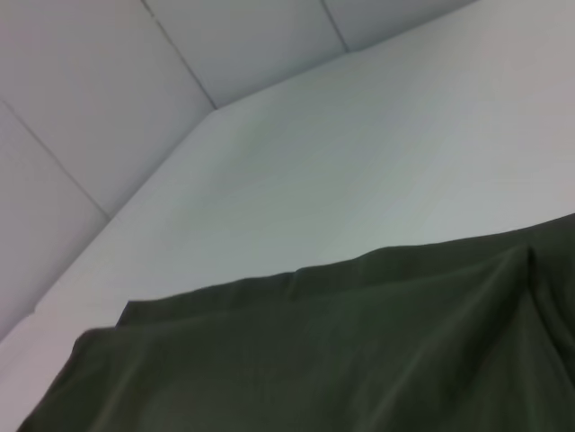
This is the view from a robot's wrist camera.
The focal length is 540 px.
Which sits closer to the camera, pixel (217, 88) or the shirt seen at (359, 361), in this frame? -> the shirt seen at (359, 361)
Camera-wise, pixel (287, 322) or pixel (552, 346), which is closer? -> pixel (552, 346)
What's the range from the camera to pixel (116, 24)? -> 109.5 cm
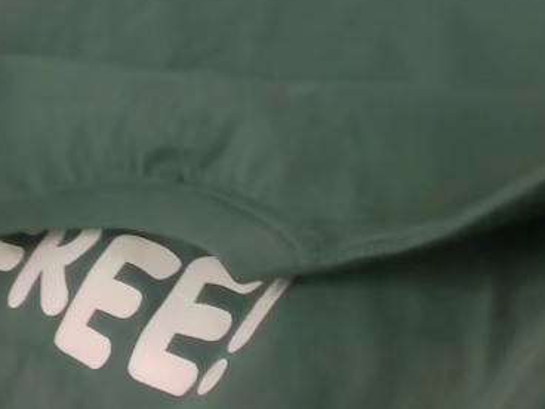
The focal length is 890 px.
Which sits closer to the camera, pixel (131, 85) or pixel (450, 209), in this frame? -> pixel (450, 209)
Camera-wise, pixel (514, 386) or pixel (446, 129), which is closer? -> pixel (514, 386)
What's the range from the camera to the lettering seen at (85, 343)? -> 33.0 cm
